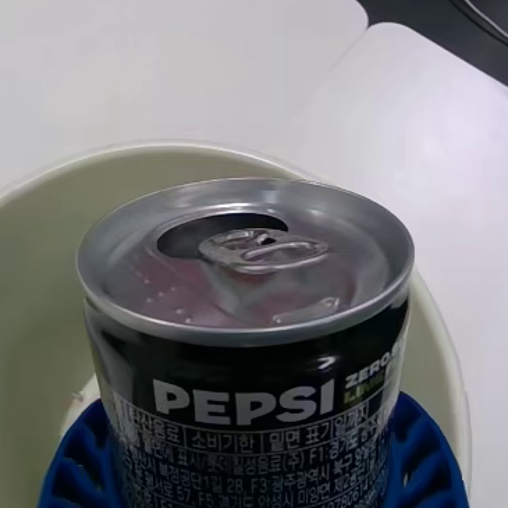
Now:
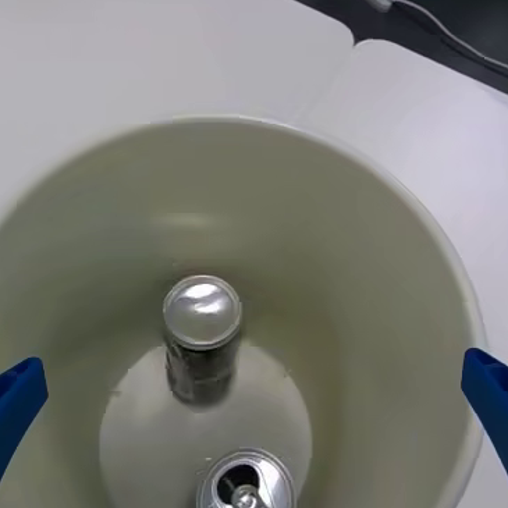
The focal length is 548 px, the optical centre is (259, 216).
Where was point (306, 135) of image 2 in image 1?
[298, 171]
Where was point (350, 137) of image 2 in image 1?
[352, 130]
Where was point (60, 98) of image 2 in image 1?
[48, 61]
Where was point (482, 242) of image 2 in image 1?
[477, 257]
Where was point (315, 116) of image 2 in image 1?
[317, 103]
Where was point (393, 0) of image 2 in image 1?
out of view
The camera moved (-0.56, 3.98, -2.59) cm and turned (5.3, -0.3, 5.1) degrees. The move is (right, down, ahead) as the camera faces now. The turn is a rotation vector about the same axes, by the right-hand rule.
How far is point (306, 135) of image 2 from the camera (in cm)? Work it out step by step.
Match in image 1: (298, 171)
Lens distortion: small
With the camera's turn undone = (298, 171) rotated by (-5.3, 0.3, -5.1) degrees = (299, 218)
Shift in y = 218 - 135 = 83 px
Pixels from centre = 218 - 216 = 2 px
Depth = (focal length * move down - pixels from centre * move ahead) / shift = (548 * 3.98 - 2 * (-2.59)) / 83 = (2181.04 - (-5.18)) / 83 = 2186.22 / 83 = 26.3 cm
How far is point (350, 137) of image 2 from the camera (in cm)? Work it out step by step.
Match in image 1: (352, 130)
Lens distortion: small
With the camera's turn undone = (352, 130) rotated by (-5.3, 0.3, -5.1) degrees = (348, 173)
Shift in y = 173 - 137 = 36 px
Pixels from centre = 173 - 216 = -43 px
Depth = (focal length * move down - pixels from centre * move ahead) / shift = (548 * 3.98 - (-43) * (-2.59)) / 36 = (2181.04 - 111.37) / 36 = 2069.67 / 36 = 57.5 cm
